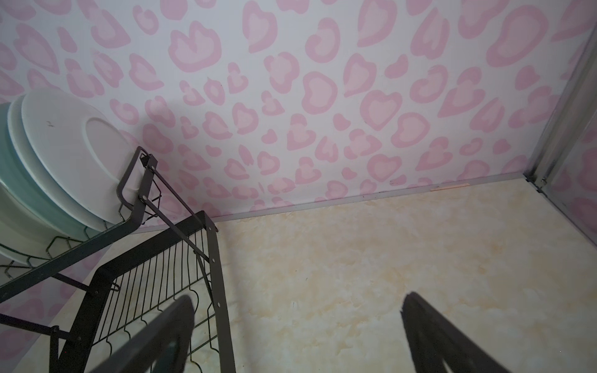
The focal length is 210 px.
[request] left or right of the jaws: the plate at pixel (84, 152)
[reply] Left.
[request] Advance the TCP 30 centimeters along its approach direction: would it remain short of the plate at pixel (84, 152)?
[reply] No.
